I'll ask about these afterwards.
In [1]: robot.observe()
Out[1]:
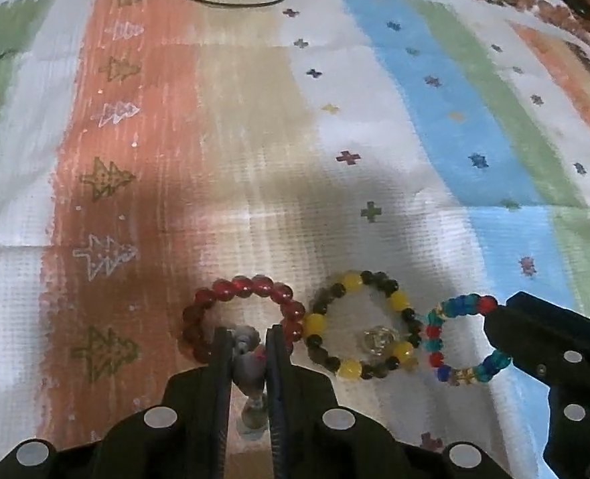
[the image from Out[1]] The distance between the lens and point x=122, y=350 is 22.1 centimeters.
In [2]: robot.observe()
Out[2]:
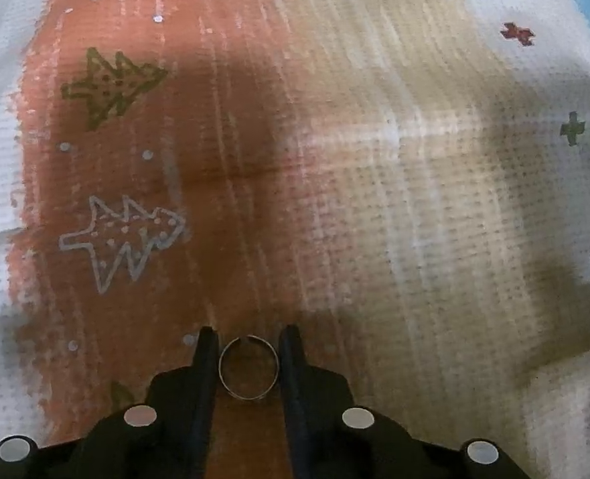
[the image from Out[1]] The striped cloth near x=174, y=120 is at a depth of 31.9 centimeters.
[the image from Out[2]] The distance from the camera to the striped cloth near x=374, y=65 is 15.4 centimeters.
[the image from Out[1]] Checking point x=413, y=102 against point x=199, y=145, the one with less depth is point x=199, y=145.
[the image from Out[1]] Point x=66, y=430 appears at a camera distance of 18.6 centimeters.
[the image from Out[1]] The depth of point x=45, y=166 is 27.1 centimeters.
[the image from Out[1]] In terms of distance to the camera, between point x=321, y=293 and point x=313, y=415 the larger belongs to point x=321, y=293.
